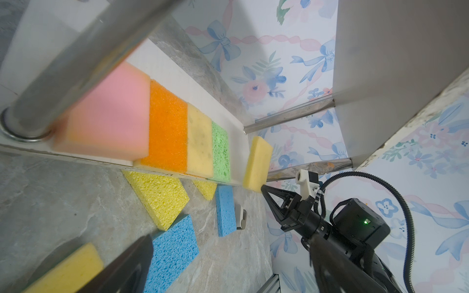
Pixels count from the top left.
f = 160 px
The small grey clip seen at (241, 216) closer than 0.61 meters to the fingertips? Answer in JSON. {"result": true}
